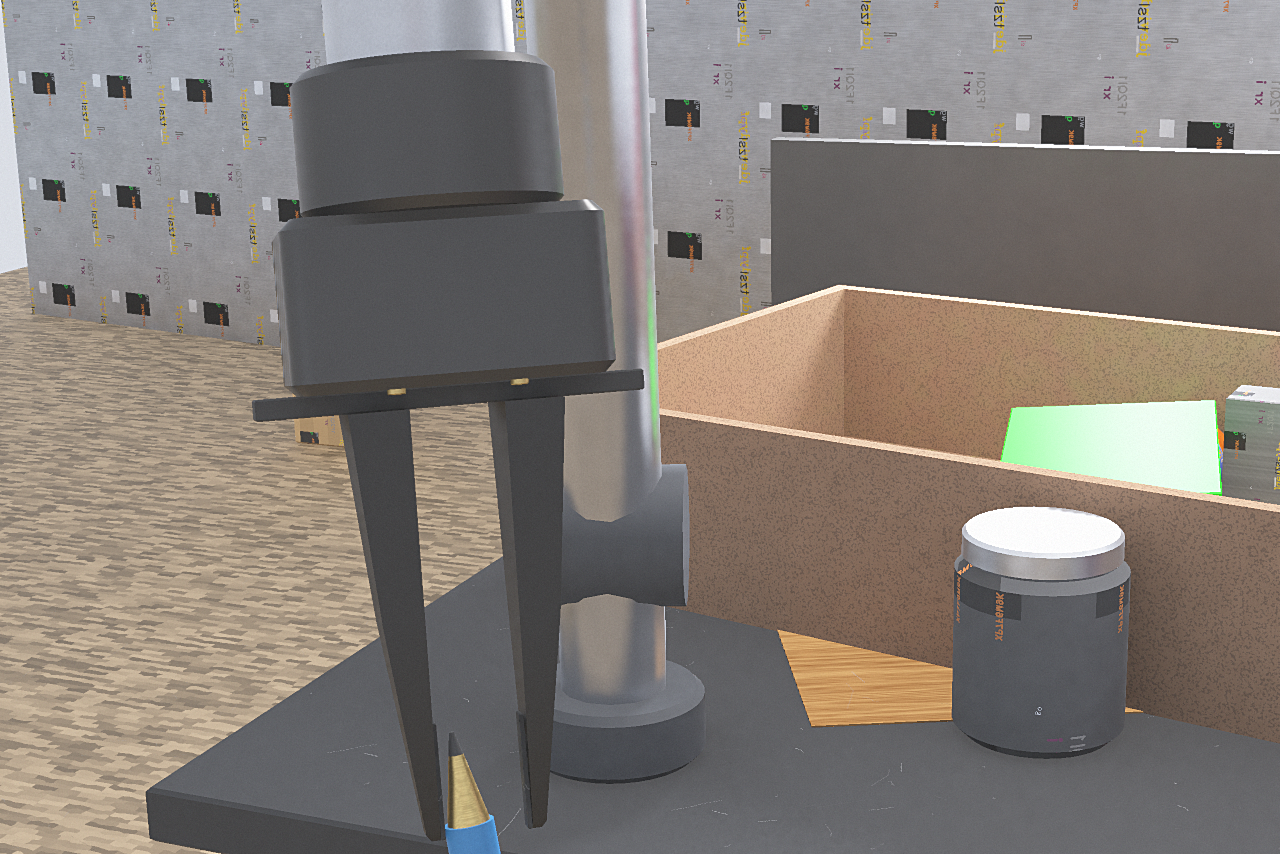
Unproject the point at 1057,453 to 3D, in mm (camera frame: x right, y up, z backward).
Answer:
(257, -16, -1259)

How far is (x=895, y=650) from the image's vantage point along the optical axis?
1.146 m

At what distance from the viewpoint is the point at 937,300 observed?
1523mm

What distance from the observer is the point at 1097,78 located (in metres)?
4.129

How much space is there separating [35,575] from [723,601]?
276.0 cm

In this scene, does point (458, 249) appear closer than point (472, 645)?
Yes

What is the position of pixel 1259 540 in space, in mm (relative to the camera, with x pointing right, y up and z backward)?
(305, -56, -1005)

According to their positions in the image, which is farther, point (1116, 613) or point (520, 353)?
point (1116, 613)

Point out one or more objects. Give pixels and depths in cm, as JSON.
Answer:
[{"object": "jar", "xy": [1040, 632], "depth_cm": 98.6}]

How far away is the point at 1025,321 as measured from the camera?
1.484 metres

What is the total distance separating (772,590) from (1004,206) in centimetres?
63.8

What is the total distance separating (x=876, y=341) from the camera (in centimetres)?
156.2

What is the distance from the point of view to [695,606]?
122.4cm

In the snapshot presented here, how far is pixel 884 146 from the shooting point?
174.2 centimetres

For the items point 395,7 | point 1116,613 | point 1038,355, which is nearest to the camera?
point 395,7

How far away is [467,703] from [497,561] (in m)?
0.239

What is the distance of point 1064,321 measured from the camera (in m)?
1.466

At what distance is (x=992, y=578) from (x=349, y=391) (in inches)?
20.42
